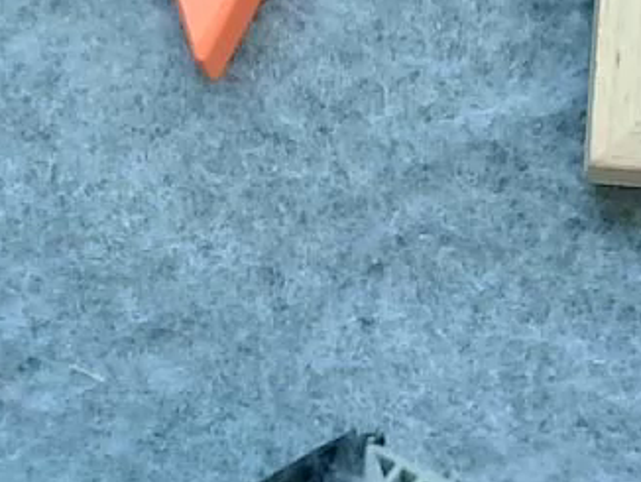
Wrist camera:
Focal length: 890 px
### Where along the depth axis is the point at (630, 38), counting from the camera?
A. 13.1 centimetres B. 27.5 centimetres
A.

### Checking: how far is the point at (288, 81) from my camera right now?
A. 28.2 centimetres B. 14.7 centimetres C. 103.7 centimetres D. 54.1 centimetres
B.

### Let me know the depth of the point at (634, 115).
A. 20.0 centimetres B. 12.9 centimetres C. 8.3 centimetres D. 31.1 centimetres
B.

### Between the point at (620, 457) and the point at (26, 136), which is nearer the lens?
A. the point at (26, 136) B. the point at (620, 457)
B.

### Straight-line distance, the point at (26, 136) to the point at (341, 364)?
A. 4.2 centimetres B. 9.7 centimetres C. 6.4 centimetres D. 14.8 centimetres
C.

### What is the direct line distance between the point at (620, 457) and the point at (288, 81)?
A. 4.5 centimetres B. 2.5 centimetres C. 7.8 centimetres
C.

